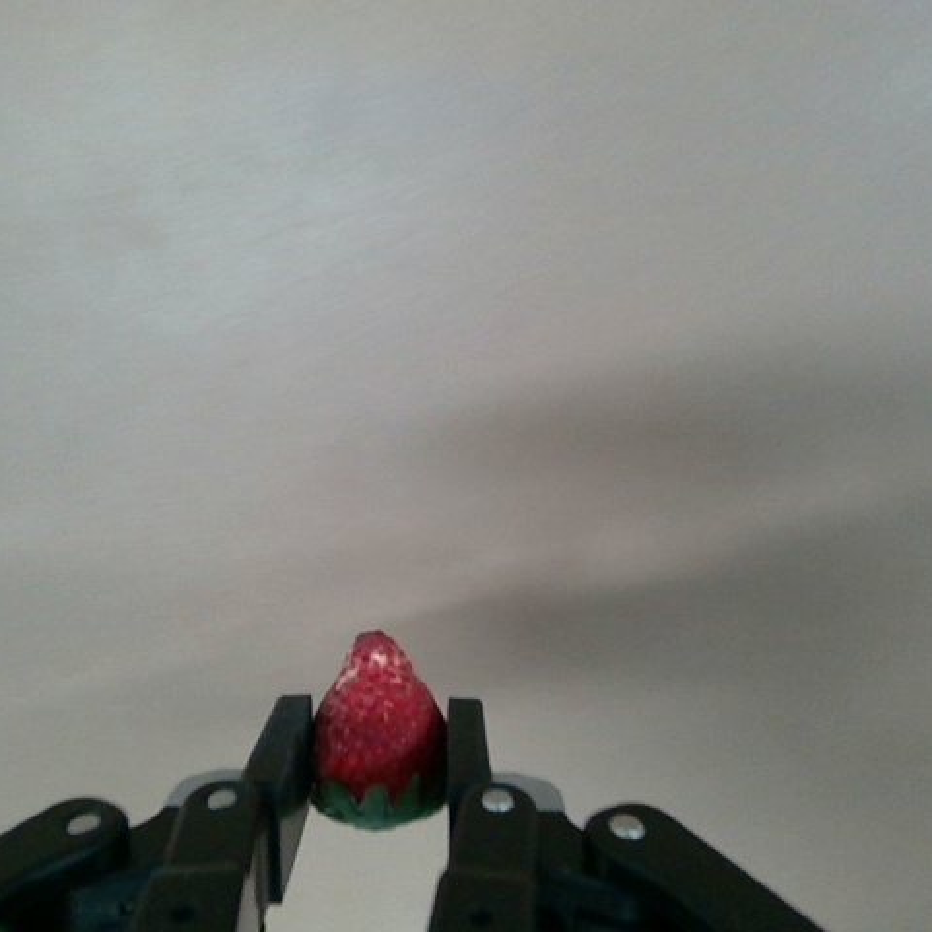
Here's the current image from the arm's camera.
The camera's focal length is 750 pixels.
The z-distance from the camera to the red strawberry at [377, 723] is 144 millimeters.
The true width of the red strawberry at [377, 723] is 25 millimeters.
